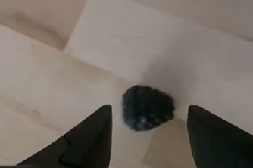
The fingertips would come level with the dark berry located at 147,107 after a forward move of 0.7 cm.
